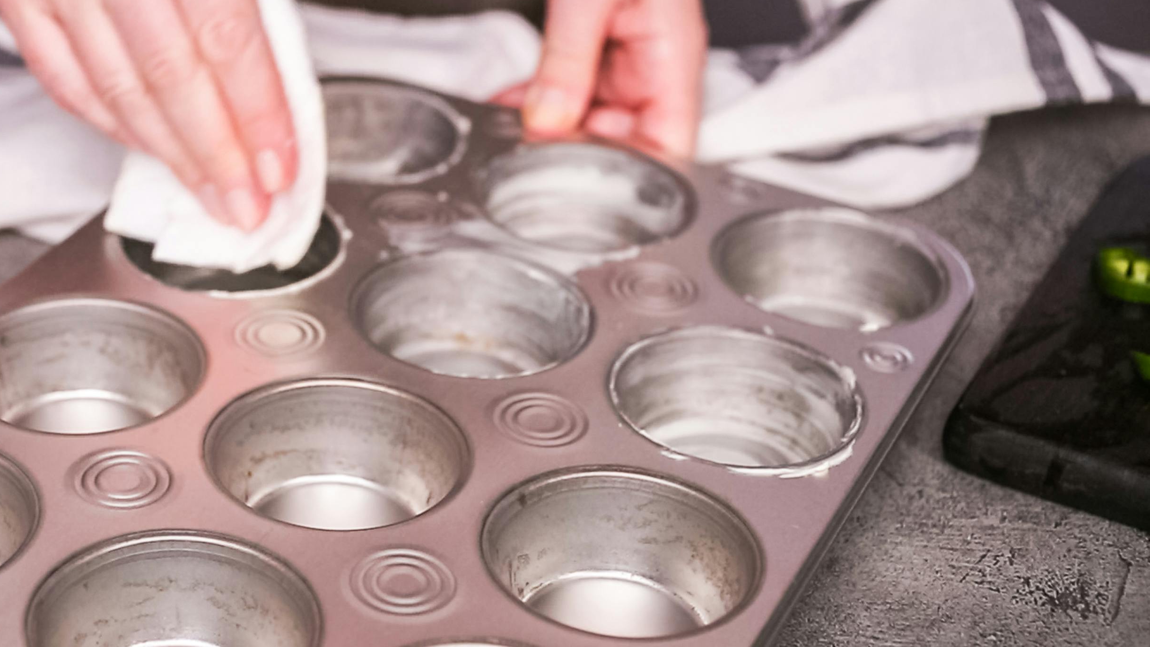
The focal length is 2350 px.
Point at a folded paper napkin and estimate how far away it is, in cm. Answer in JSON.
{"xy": [290, 211], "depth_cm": 66.9}
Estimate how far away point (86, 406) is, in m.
0.647
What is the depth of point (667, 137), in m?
0.757
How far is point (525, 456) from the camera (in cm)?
58.5
